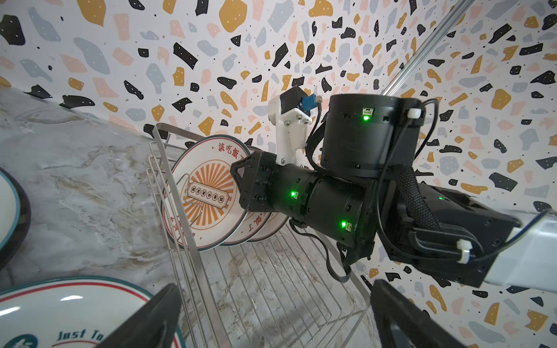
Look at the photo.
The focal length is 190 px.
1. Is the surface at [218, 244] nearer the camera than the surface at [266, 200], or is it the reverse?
surface at [266, 200]
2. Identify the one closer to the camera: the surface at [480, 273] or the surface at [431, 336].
surface at [431, 336]
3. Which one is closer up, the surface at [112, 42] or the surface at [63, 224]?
surface at [63, 224]
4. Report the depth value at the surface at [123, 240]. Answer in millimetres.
278
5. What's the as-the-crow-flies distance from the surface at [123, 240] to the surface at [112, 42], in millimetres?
363
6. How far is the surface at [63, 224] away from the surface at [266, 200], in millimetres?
260
